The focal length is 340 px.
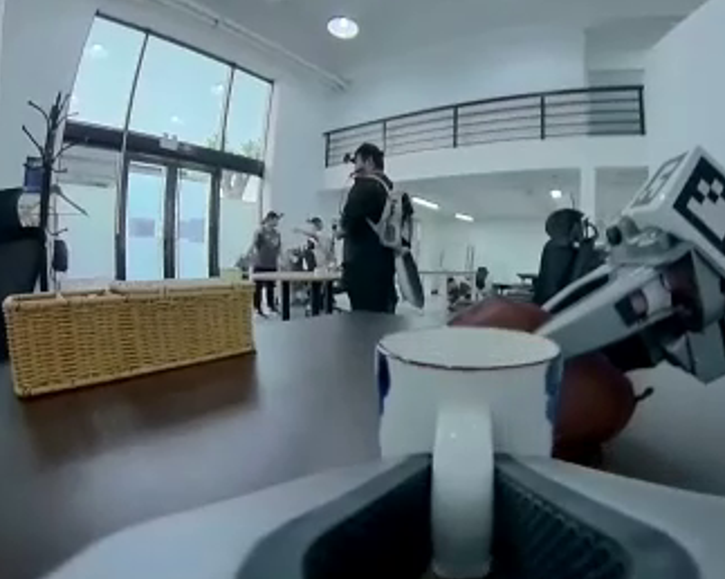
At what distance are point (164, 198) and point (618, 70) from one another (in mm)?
6977

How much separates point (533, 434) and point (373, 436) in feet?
0.531

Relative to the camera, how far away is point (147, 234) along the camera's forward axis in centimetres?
499.7

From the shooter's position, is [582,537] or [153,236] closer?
[582,537]

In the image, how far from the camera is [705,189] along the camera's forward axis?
13.1 cm

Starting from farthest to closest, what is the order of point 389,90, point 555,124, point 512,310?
1. point 389,90
2. point 555,124
3. point 512,310

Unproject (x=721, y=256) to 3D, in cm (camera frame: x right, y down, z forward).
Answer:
(20.5, -1.9, 12.5)

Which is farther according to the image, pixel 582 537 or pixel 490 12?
pixel 490 12

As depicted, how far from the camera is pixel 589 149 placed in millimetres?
3643

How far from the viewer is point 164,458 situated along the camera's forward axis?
21.4 cm

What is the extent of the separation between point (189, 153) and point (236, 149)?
2.841ft

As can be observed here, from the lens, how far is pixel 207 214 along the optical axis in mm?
5695

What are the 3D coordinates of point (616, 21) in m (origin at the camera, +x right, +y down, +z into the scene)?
(3.348, -3.951, 3.116)

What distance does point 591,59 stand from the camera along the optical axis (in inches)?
136.76

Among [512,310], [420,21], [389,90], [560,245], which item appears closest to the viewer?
[512,310]

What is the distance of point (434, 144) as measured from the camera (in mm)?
5237

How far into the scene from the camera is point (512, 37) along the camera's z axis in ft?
13.684

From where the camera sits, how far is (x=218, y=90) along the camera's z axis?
5424mm

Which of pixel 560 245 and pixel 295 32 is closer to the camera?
pixel 560 245

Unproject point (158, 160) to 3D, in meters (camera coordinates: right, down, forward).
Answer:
(-3.257, -1.950, 4.980)

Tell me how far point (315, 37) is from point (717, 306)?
7.121 m

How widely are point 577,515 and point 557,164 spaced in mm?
5034

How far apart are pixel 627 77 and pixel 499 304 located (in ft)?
17.537
